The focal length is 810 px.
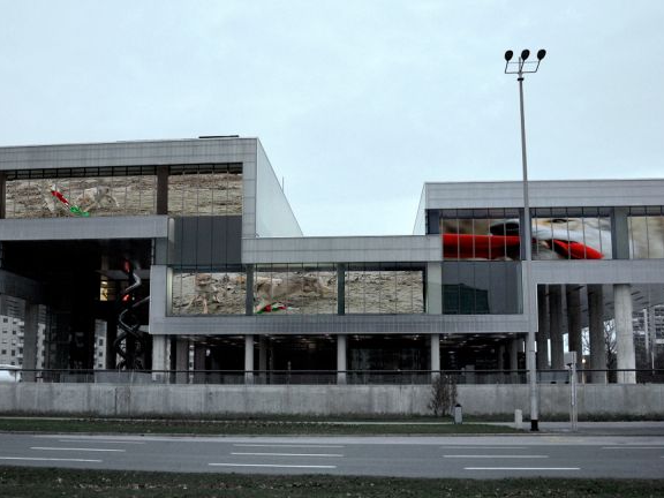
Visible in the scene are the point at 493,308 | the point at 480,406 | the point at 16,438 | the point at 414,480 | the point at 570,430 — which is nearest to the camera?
the point at 414,480

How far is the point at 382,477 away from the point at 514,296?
42166 millimetres

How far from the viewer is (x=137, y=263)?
67.3 metres

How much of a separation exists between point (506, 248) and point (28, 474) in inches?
1815

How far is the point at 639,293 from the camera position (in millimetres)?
64114

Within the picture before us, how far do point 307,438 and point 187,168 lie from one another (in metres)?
33.7

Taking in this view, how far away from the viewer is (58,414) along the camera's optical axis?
42993 mm

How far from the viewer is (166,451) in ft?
75.2

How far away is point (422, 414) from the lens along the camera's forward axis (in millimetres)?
42425

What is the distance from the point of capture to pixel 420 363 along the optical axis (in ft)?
239

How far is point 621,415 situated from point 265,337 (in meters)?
30.5

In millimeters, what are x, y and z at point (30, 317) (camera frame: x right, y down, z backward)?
(-25922, 5899, -68947)

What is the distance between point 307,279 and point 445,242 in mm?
10276

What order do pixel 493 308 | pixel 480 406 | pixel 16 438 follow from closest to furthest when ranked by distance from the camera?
1. pixel 16 438
2. pixel 480 406
3. pixel 493 308

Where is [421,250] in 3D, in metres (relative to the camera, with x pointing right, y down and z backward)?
(6.28, 0.12, -57.13)

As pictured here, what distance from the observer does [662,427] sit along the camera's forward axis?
34.2 metres

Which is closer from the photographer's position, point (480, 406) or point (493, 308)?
point (480, 406)

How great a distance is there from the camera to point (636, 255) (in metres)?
57.8

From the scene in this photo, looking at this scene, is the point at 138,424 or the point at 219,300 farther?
the point at 219,300

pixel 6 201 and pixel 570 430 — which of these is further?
pixel 6 201

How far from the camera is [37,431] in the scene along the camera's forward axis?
95.4 feet

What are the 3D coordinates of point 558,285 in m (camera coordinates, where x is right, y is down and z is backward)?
(16.80, 2.70, -60.57)

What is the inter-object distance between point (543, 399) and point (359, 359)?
1289 inches
